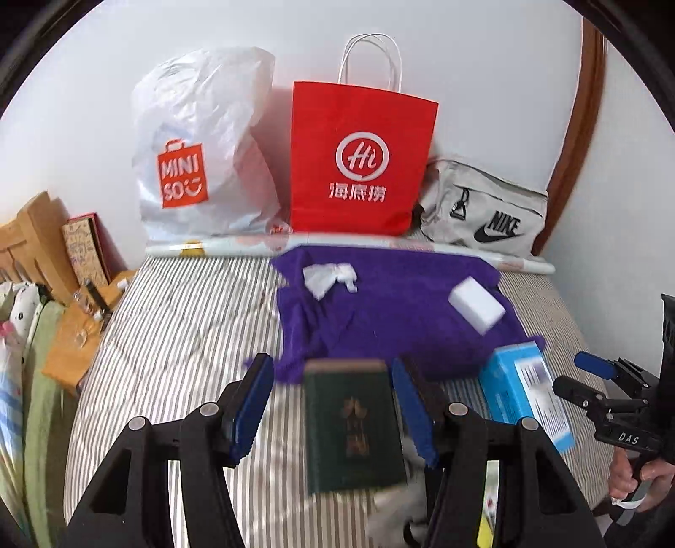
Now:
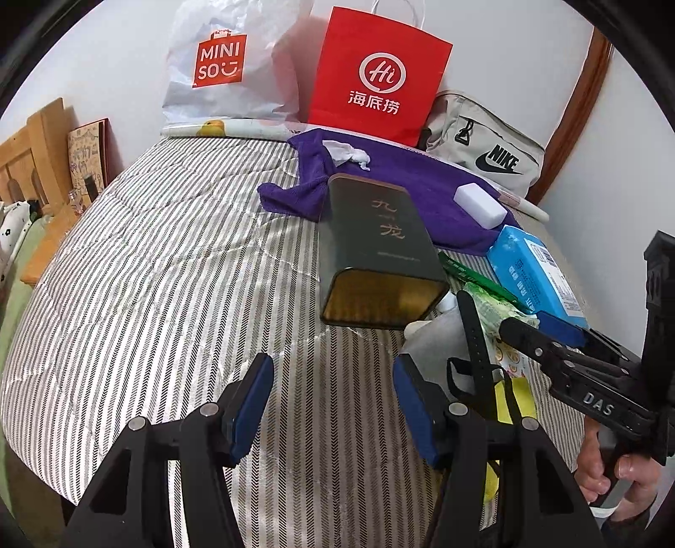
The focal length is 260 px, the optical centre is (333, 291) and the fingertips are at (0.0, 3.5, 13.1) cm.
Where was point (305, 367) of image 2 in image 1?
[298, 537]
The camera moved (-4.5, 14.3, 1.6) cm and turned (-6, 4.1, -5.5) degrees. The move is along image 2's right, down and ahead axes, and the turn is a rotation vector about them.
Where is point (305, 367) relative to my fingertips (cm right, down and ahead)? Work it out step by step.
Same point in image 1: (298, 537)
Lens distortion: too large to triangulate
Depth ≈ 16.8 cm
Right of the camera ≈ -1.9 cm
Down from the camera ≈ 5.1 cm
Offset = (right, down, depth) − fingertips = (-1.9, 5.1, 16.8) − (0.0, 3.5, 13.1) = (-1.9, 1.6, 3.7) cm
If I closed now, would that point be between the fingertips? no
